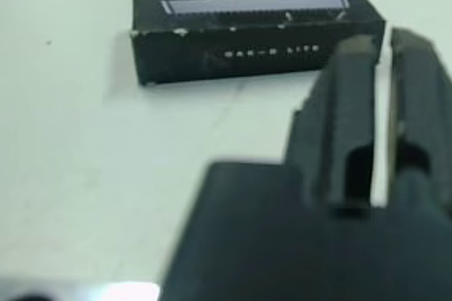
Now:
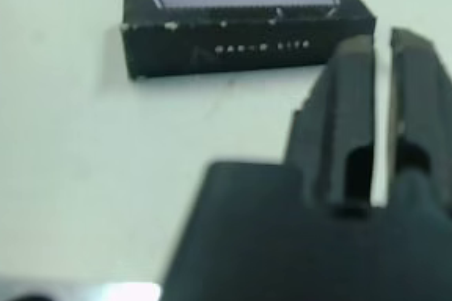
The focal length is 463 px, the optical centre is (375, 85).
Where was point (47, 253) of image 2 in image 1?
[57, 265]
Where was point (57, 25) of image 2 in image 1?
[65, 32]
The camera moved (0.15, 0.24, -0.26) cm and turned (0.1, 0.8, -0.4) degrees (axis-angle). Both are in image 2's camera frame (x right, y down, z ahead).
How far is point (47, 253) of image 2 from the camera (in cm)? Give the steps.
Same point in image 1: (57, 265)
Lens distortion: small
Without the rotation = (57, 265) rotated by (-0.1, -0.8, 0.4) degrees = (46, 265)
Disparity in y = 265 - 253 = 12 px
Pixels from centre = 265 - 85 = 180 px
Depth = (focal length · move down - pixels from centre · move ahead) / disparity = (463 · 0.24 - 180 · (-0.26)) / 12 = (111.12 - (-46.8)) / 12 = 157.92 / 12 = 13.2 cm
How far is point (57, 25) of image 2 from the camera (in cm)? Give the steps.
Same point in image 1: (65, 32)
Lens distortion: small
Without the rotation = (65, 32) rotated by (-0.1, -0.8, 0.4) degrees = (56, 30)
Disparity in y = 30 - 25 = 5 px, too small to triangulate
Depth ≈ 21.9 cm
